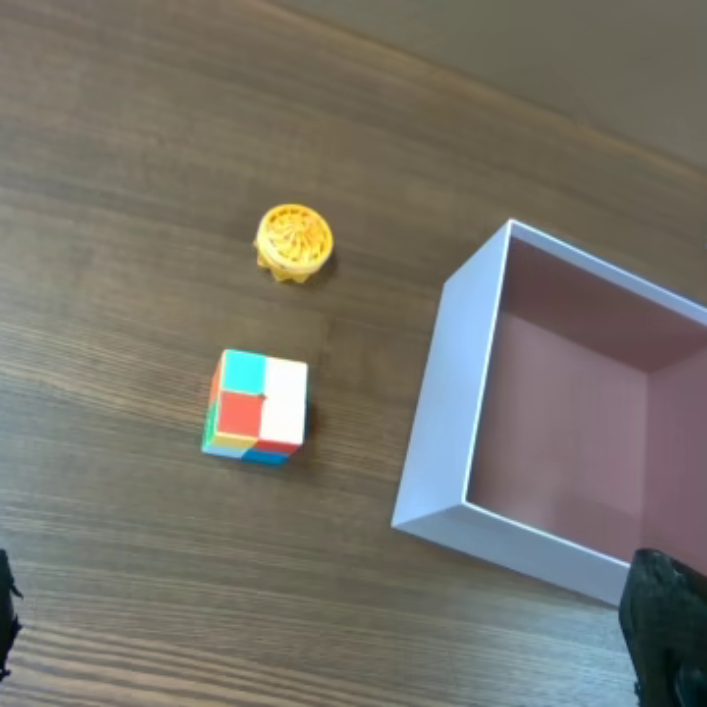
The axial distance from the jaws to the multicoloured puzzle cube near column 256, row 403 is 9.2 inches.
Measured sideways from the fingers, the position of the multicoloured puzzle cube near column 256, row 403 is 1.4 inches to the left.
The forward distance from the fingertips along the gripper's pointing direction to the round yellow spoked toy near column 295, row 236 is 13.9 inches.
To reach the round yellow spoked toy near column 295, row 236, the hand has to go left.
